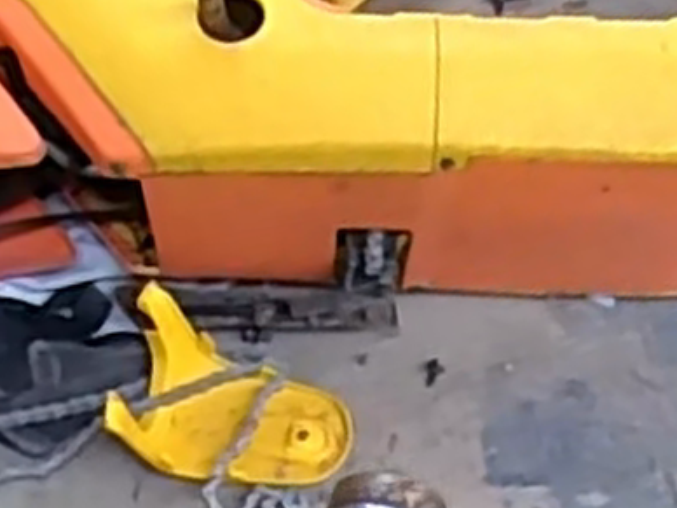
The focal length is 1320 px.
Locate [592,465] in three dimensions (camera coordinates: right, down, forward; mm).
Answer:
(180, 150, 929)

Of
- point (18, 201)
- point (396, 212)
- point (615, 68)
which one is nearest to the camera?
point (615, 68)

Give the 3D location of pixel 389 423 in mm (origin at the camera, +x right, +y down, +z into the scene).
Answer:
(38, 123, 960)

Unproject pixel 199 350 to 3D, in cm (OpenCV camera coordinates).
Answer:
(-9.9, 6.9, 95.6)

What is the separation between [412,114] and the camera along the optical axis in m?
0.81

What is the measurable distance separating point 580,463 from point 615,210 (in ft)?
0.61

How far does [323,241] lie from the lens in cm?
92.9

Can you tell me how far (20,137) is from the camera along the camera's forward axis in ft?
2.74

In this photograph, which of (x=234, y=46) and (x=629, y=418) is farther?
(x=629, y=418)

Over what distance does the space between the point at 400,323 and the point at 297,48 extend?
10.82 inches

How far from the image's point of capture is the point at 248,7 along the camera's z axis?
2.751ft

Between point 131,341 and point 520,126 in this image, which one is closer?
point 520,126

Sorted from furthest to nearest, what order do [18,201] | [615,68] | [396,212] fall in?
[18,201]
[396,212]
[615,68]

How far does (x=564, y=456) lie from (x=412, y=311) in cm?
16.9

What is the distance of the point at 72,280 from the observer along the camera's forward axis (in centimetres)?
99.0

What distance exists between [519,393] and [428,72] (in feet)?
0.89

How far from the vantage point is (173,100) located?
32.19 inches

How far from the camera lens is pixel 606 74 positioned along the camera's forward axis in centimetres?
80.6

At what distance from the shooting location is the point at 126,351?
3.128ft

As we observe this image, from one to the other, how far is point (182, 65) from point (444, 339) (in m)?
0.32

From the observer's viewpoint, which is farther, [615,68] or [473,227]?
[473,227]

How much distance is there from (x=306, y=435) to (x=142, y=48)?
29.7 cm

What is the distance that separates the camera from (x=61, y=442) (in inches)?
36.76
